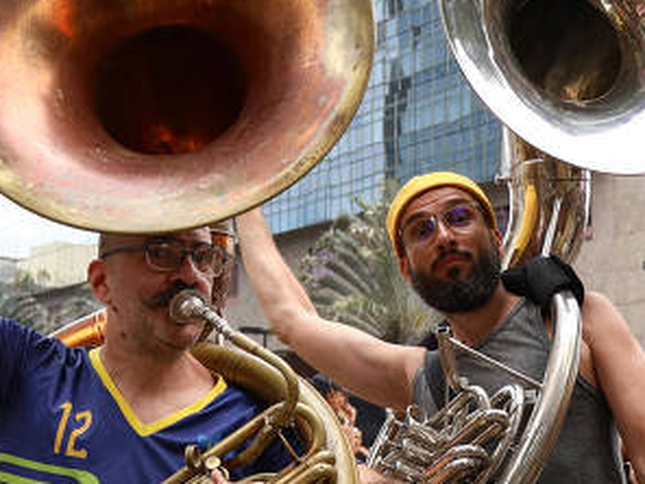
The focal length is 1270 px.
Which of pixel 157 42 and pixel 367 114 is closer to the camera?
pixel 157 42

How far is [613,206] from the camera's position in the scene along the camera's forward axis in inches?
1365

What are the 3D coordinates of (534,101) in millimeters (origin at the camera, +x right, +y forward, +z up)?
(561, 3341, 374)

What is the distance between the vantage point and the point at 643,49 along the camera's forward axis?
3.44m

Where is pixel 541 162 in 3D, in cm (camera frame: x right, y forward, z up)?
(56, 321, 20)

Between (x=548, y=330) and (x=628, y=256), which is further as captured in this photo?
(x=628, y=256)

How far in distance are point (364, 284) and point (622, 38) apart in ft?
106

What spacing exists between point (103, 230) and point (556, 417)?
105 centimetres

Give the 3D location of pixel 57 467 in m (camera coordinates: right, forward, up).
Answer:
(-0.49, 2.53, -0.43)

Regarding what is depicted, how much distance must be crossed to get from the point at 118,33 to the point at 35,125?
0.29 metres

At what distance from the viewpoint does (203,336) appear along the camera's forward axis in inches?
102

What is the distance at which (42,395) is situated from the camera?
2599mm

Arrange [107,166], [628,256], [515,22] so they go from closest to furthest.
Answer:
1. [107,166]
2. [515,22]
3. [628,256]

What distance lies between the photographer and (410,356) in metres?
3.37

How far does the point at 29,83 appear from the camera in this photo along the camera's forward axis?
8.08ft

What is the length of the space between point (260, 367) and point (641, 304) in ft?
106

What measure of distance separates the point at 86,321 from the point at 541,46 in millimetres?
1485

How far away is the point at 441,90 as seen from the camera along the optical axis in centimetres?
4093

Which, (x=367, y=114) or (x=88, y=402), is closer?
(x=88, y=402)

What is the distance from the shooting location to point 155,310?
2.60m

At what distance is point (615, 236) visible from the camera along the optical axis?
35.1 meters

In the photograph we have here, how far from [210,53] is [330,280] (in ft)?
116

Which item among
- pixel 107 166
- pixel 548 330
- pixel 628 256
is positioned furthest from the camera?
pixel 628 256
